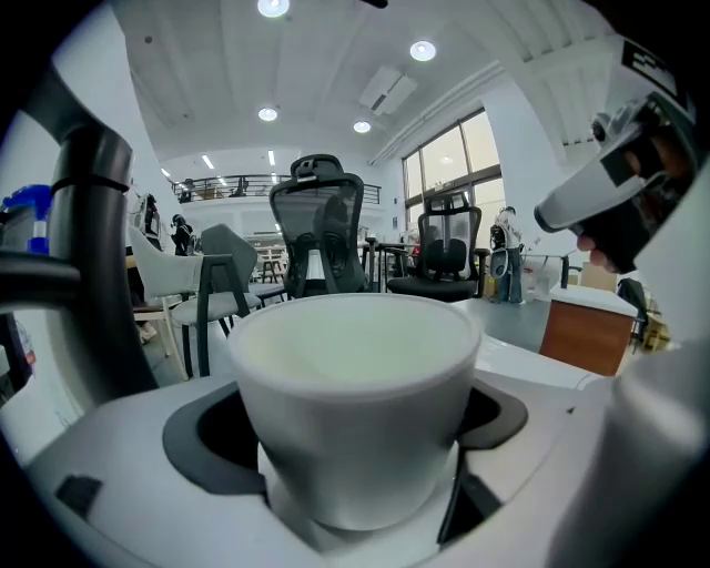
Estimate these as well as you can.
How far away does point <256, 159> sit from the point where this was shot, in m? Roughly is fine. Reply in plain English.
Looks like 4.4 m.
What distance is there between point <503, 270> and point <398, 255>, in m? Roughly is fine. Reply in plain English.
2.0 m
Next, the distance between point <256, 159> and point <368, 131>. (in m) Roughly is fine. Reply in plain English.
Approximately 3.9 m.
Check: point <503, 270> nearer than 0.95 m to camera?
no
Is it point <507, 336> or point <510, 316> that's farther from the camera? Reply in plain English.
Point <510, 316>, by depth.
